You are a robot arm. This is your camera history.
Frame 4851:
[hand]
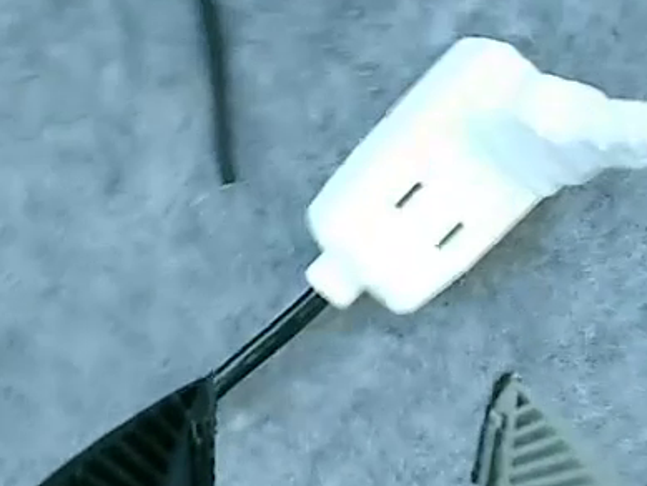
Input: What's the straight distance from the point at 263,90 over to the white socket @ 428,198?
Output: ~3.9 centimeters
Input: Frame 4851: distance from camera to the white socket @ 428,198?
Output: ~14.5 centimeters
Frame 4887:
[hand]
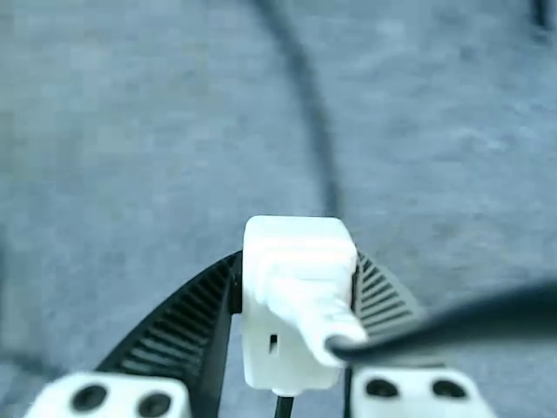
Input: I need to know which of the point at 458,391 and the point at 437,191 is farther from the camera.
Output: the point at 437,191
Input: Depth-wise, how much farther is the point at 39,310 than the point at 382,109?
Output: ~5.9 centimeters
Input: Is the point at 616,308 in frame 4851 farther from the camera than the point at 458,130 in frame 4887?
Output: yes
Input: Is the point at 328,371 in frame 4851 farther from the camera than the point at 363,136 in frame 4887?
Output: yes
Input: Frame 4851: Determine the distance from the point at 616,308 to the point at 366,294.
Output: ~5.7 centimeters
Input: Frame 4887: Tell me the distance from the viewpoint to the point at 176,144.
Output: ~15.5 centimeters
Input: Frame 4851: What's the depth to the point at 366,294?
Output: ~17.1 centimeters
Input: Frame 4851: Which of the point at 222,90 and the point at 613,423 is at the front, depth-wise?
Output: the point at 222,90
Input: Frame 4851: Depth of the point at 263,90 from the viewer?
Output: ~15.2 centimeters
